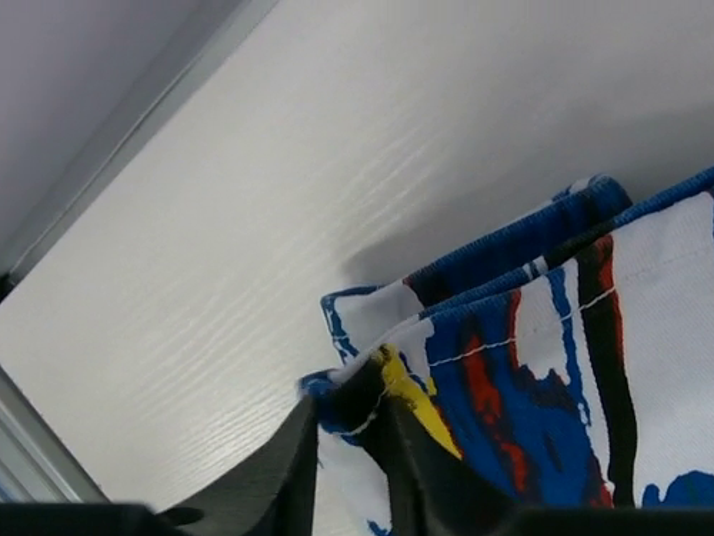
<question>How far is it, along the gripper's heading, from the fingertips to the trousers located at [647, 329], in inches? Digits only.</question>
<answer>0.7</answer>
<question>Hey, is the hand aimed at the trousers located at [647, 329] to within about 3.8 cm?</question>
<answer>Nope.</answer>
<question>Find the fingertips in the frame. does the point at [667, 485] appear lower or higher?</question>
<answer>Lower.</answer>
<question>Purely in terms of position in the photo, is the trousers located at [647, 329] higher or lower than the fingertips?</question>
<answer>Higher.</answer>
